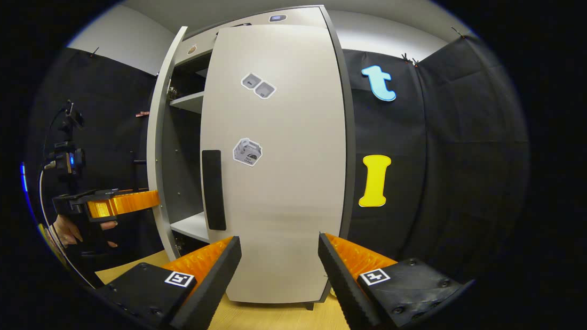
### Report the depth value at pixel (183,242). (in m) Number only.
0.453

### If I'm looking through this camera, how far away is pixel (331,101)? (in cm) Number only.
26.5

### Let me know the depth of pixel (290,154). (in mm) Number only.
274

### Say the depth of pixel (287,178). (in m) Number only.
0.277

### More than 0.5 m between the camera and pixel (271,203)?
No.

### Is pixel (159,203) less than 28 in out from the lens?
Yes.

